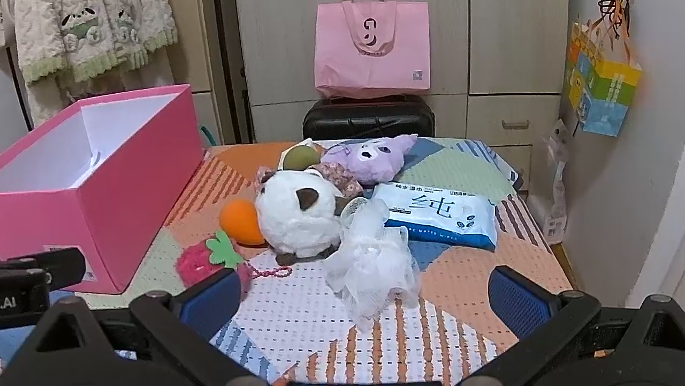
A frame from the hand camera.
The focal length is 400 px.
To keep the purple plush at x=375, y=161 from colliding with the orange ball, which sideways direction in the image should it not be moved, right or left?
=> left
Suppose the purple plush at x=375, y=161 is moved to where the orange ball now sits. Which way does it go in the image, right or left?
=> left
